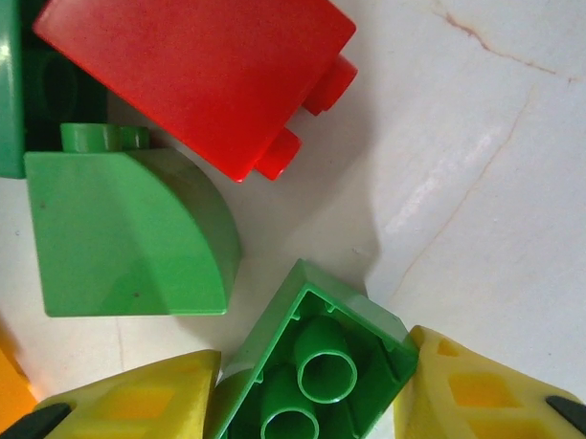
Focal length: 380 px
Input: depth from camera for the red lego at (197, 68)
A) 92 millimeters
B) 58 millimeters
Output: B)
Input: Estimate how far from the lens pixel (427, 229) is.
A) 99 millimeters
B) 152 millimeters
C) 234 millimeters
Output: A)
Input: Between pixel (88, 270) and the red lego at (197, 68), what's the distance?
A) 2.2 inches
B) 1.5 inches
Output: B)
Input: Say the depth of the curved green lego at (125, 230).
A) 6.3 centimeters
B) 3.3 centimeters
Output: A)
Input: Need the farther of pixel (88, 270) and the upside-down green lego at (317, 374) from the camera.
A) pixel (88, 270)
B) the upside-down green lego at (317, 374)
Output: B)
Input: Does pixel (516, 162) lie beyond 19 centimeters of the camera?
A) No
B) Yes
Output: A)
